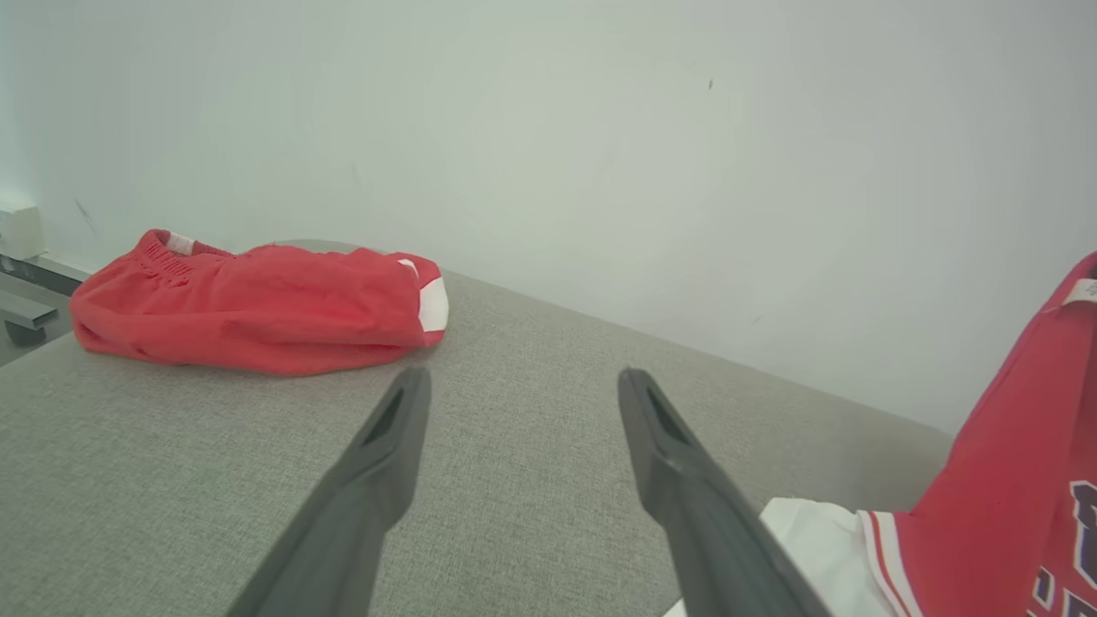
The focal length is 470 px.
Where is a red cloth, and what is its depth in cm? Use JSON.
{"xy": [285, 310], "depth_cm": 26.9}
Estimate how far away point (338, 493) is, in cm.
7.3
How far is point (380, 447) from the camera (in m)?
0.082
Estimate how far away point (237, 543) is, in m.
0.198
